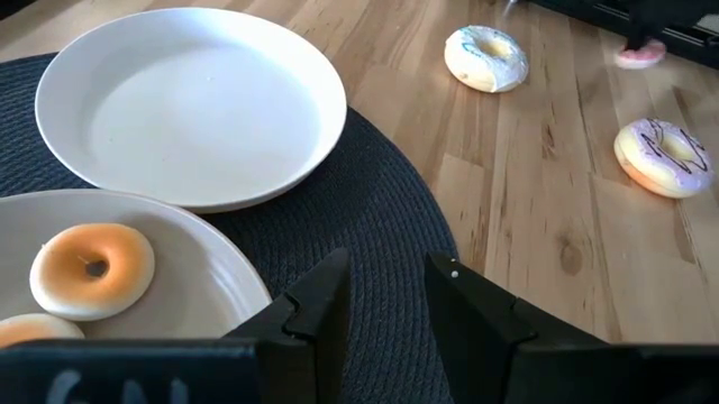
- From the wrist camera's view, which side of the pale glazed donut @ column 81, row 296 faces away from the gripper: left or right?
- left
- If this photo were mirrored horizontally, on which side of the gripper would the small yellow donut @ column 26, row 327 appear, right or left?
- right
